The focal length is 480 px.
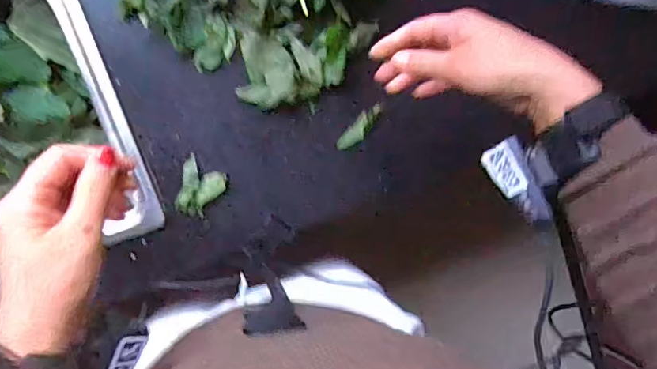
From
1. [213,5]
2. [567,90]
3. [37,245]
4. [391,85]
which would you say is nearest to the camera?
[37,245]

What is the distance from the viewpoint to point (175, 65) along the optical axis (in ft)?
1.66

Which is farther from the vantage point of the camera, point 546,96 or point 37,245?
point 546,96

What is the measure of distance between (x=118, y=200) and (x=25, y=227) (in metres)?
0.07

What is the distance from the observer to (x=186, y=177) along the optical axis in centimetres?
51.9

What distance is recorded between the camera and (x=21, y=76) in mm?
535

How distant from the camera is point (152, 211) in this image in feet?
1.70

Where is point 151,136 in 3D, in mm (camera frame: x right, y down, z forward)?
(-189, -52, 509)

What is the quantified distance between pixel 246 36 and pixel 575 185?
1.131ft

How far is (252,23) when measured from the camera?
1.625 ft

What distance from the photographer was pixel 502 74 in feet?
1.10

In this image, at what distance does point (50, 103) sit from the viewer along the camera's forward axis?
1.816 feet

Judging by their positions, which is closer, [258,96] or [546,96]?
[546,96]

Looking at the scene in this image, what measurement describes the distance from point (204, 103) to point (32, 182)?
0.26 m

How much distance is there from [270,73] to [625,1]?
1.349ft

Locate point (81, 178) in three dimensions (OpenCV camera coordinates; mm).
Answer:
(-152, -4, 292)

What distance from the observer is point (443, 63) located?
360 millimetres

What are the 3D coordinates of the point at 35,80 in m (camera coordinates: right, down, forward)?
(-0.335, -0.120, 0.544)

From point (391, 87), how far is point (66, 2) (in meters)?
0.34

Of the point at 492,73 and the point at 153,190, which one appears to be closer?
the point at 492,73

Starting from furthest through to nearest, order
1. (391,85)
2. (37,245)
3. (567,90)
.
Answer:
(391,85) → (567,90) → (37,245)

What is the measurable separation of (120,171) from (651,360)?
14.06 inches

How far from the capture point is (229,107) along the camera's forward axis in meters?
0.53
